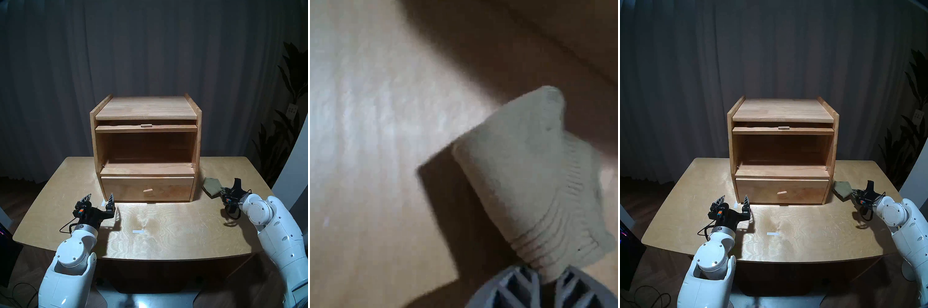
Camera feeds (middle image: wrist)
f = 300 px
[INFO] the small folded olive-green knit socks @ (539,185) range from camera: 110 mm
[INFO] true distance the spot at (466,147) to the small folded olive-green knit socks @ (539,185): 31 mm
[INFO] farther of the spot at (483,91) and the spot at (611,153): the spot at (611,153)
